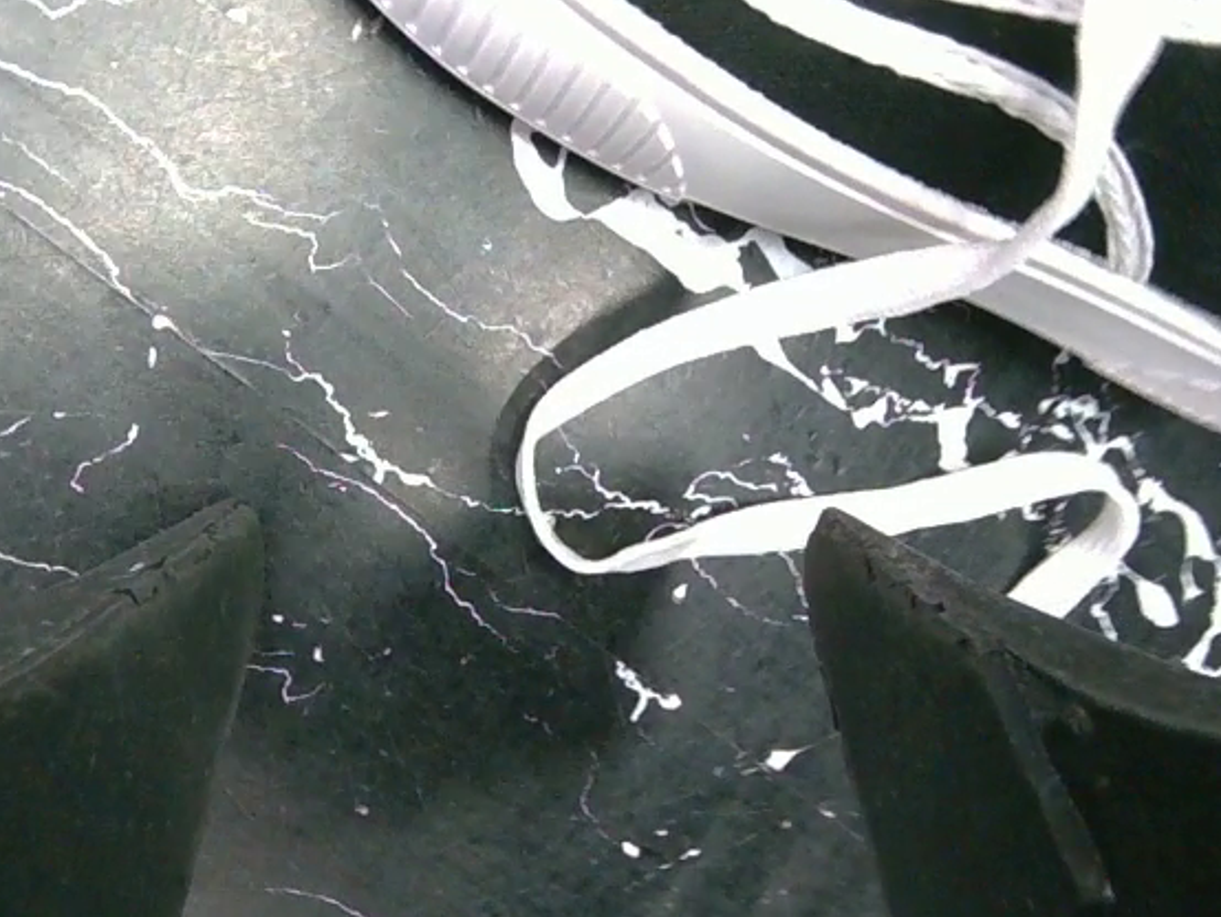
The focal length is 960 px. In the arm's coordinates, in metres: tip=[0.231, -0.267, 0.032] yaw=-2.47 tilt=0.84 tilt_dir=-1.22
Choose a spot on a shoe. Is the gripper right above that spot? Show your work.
Shoe: pixel (981, 76)
Where the gripper would land: (501, 508)
Error right in the picture ≈ 0.051 m
Error up in the picture ≈ 0.064 m
Picture right, in the arm's axes = (cos(yaw), sin(yaw)) = (cos(-2.47), sin(-2.47)) = (-0.783, -0.622)
Picture up, in the arm's axes = (-sin(yaw), cos(yaw)) = (0.622, -0.783)
Move = error right · picture right + error up · picture up = 0.051 · (-0.783, -0.622) + 0.064 · (0.622, -0.783) = (0.000, -0.082) m
Goal = tip + move = (0.231, -0.267) + (0.000, -0.082) = (0.231, -0.349) m
Length of the move = √(0.000² + (-0.082)²) = 0.082 m
Lined up (within 0.02 m)? 0.082 ≥ 0.02, so no
